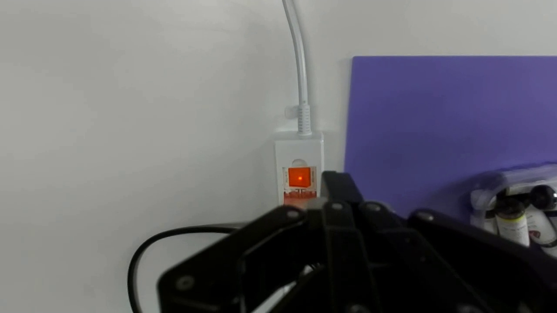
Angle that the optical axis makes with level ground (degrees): 72
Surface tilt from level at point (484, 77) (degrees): 1
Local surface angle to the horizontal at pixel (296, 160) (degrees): 6
